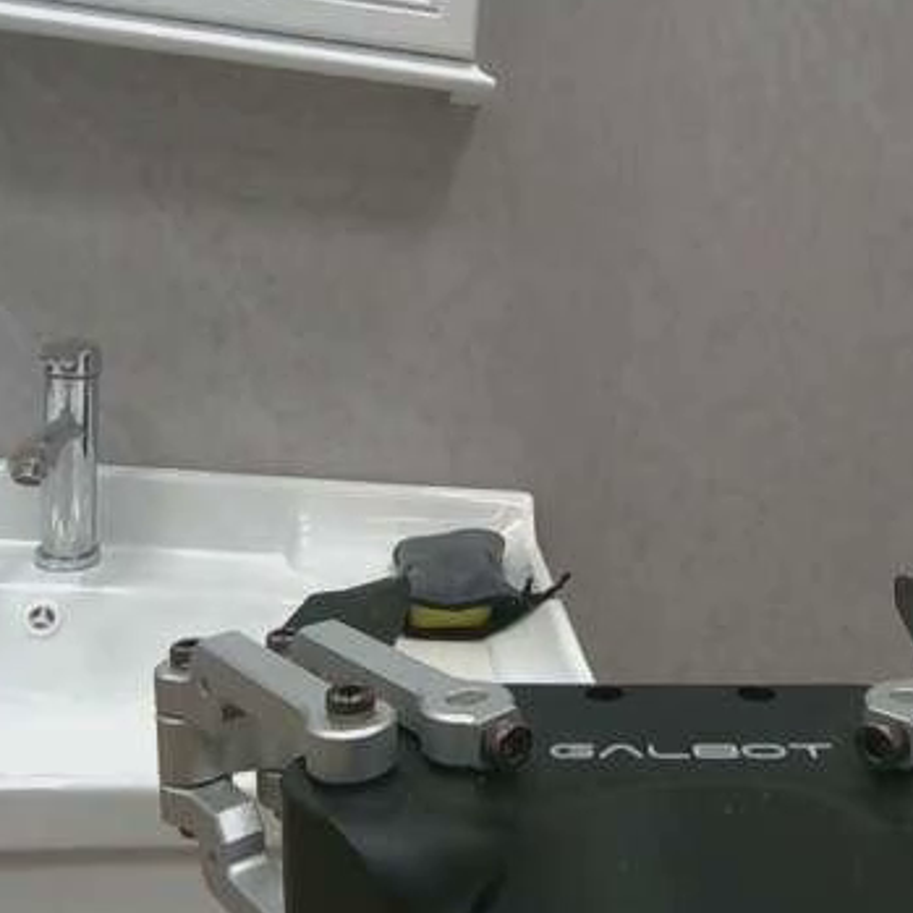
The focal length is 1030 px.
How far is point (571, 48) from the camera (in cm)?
95.4
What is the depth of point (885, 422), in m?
1.08
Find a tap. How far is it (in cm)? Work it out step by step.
Pixel: (74, 459)
Edge pixels: (52, 569), (55, 341)
Apparent span = √((55 − 52)² + (569 − 341)²) = 228 px
Physical span ≈ 19.6 cm
Depth = focal length × physical span ÷ apparent span = 1030 × 19.6 ÷ 228 = 88.5 cm
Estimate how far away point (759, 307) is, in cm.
103.0
